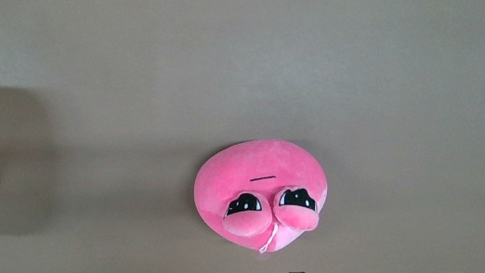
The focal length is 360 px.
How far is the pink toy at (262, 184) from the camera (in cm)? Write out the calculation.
True size: about 15.5 cm
Edges: (242, 245), (277, 140)
Size in pixels = sqrt((277 - 242)^2 + (245 - 140)^2) = 111 px
Depth = focal length * true size / size in pixels = 360 * 15.5 / 111 = 50.3 cm
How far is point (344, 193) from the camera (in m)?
0.594
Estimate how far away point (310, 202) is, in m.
0.428
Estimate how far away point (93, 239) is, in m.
0.629
